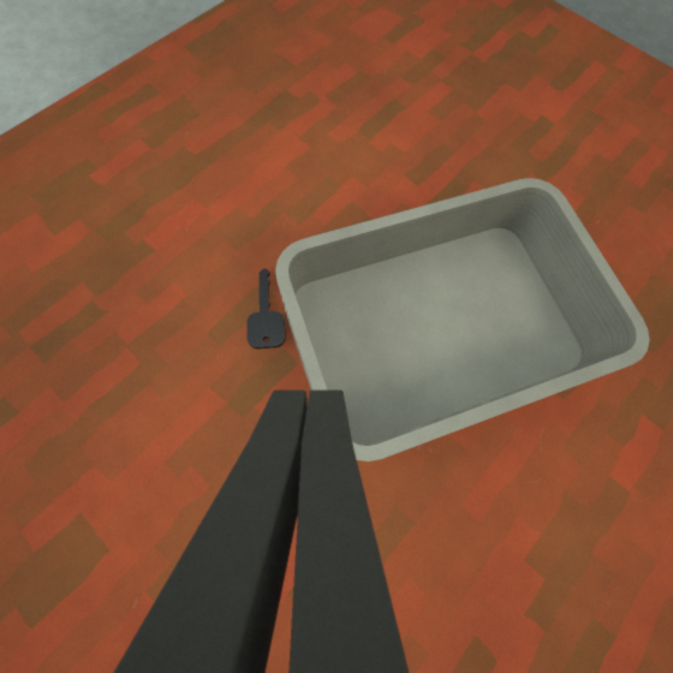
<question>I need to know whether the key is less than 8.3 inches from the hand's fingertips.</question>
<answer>yes</answer>
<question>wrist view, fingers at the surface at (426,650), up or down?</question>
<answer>It's down.</answer>
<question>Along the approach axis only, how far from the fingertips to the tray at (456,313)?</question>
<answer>That'd be 5.1 inches.</answer>
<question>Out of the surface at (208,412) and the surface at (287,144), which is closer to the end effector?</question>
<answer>Closest is the surface at (208,412).</answer>
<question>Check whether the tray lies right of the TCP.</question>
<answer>yes</answer>
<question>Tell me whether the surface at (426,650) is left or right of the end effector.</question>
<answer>Right.</answer>
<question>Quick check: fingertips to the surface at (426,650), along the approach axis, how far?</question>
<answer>I'd say 0.4 inches.</answer>
